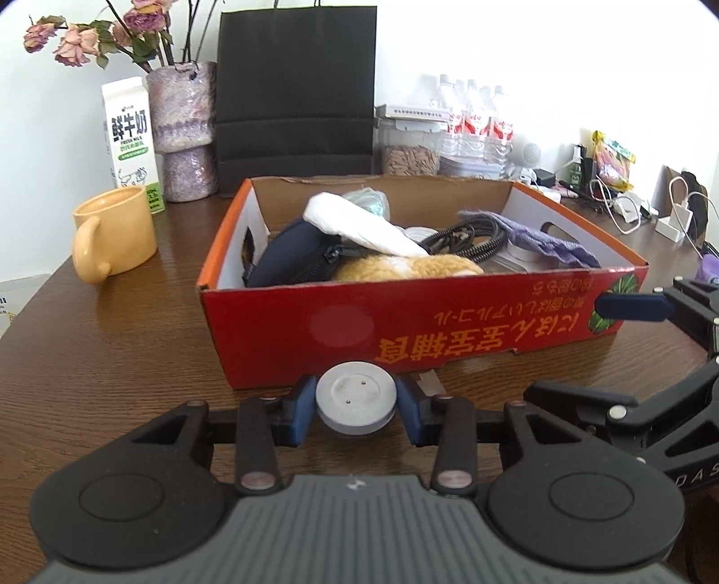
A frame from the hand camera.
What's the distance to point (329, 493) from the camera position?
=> Depth: 0.056 metres.
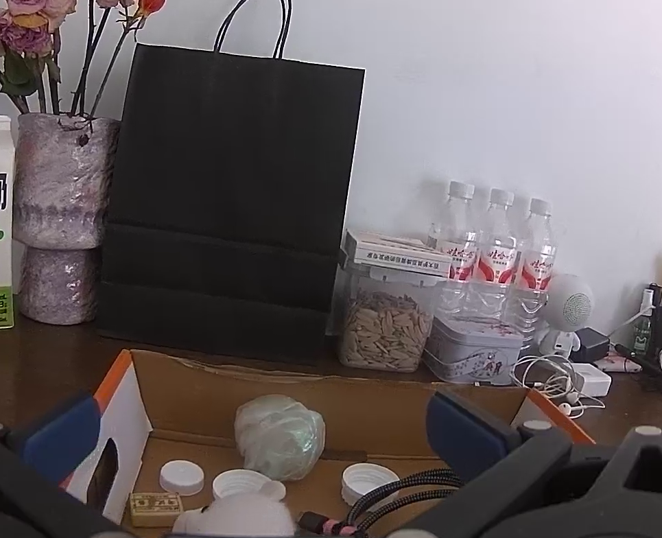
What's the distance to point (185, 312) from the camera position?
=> Depth: 0.546 metres.
